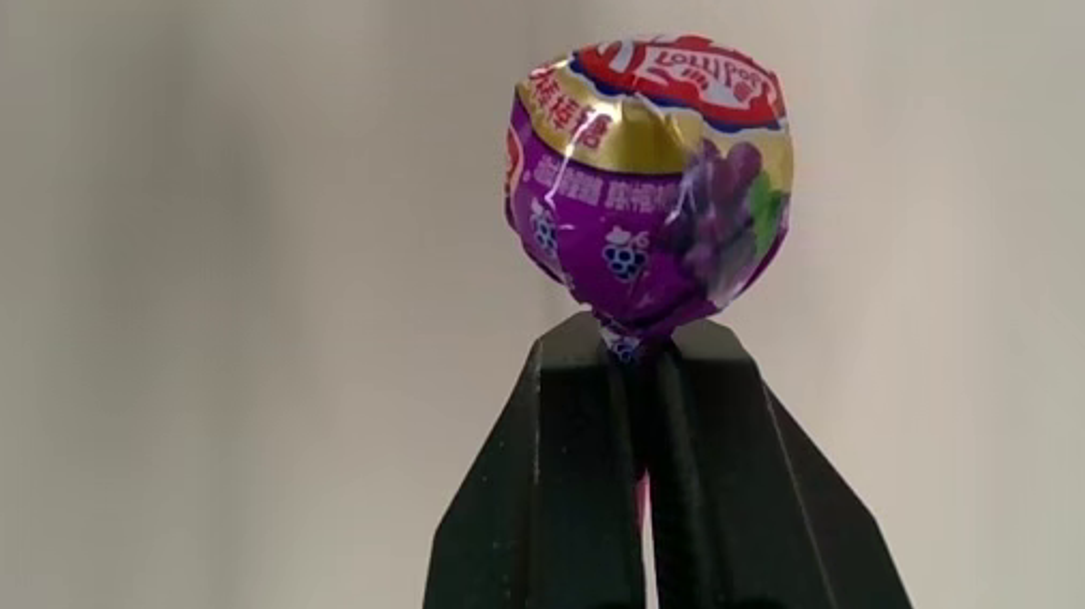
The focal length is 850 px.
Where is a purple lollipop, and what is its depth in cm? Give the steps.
Position in the image: (650, 189)
Opposite edges: (637, 39), (661, 338)
Size in pixels = sqrt((661 - 637)**2 + (338 - 39)**2) = 300 px
Physical size ~ 2.8 cm
Distance = focal length * physical size / size in pixels = 850 * 2.8 / 300 = 7.9 cm
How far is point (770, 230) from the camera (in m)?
0.080
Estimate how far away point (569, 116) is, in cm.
7.6
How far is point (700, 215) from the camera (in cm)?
7.4
